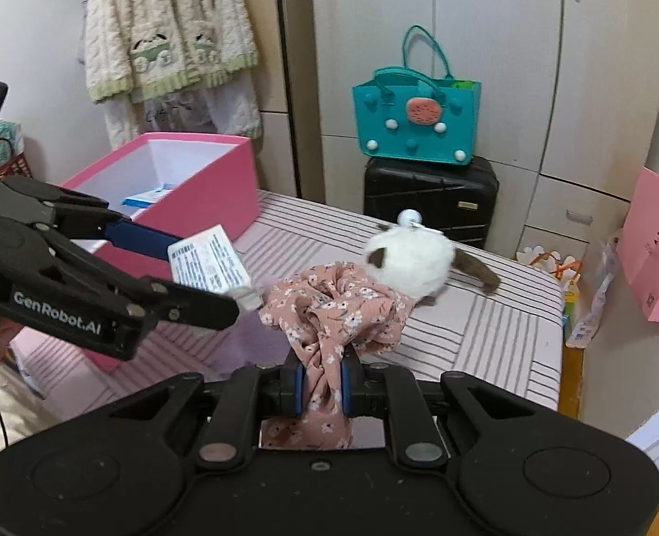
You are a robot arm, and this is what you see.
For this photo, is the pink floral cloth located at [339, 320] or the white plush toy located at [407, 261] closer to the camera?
The pink floral cloth.
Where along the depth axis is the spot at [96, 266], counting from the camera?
~0.113 metres.
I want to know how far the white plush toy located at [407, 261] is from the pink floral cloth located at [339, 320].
~0.174 metres.
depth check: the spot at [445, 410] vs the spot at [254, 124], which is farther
The spot at [254, 124].
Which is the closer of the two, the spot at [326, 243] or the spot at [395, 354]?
The spot at [395, 354].
